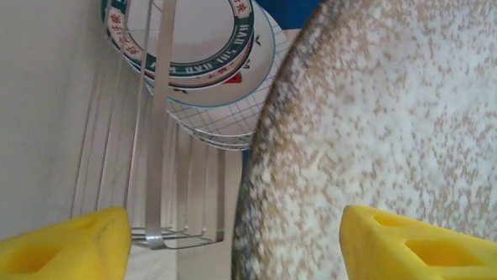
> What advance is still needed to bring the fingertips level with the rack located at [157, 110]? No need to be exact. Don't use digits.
seven inches
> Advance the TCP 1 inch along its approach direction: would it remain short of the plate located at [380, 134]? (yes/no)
yes
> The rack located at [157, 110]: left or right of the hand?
left
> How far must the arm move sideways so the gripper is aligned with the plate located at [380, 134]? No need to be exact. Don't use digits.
two inches right
